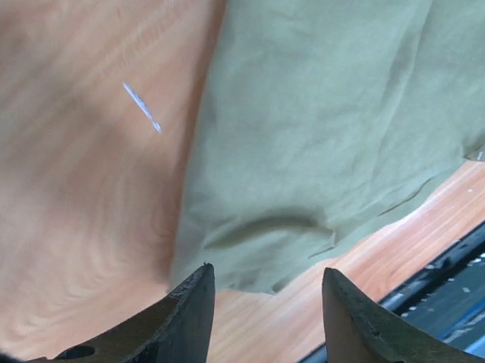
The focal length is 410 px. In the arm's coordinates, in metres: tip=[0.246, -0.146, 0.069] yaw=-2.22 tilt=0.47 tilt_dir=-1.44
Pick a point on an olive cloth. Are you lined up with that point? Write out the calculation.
Olive cloth: at (367, 90)
Spot straight below the gripper: (226, 199)
Error right in the image ≈ 0.071 m
Error up in the image ≈ 0.047 m
Image right, in the arm's axes = (cos(yaw), sin(yaw)) = (cos(-2.22), sin(-2.22)) = (-0.605, -0.797)
Image up, in the arm's axes = (-sin(yaw), cos(yaw)) = (0.797, -0.605)
Move = error right × image right + error up × image up = 0.071 × (-0.605, -0.797) + 0.047 × (0.797, -0.605) = (-0.005, -0.085) m
Goal = tip + move = (0.246, -0.146) + (-0.005, -0.085) = (0.241, -0.231) m
Length of the move = √((-0.005)² + (-0.085)²) = 0.085 m
Lined up (within 0.02 m)? 0.085 ≥ 0.02, so no
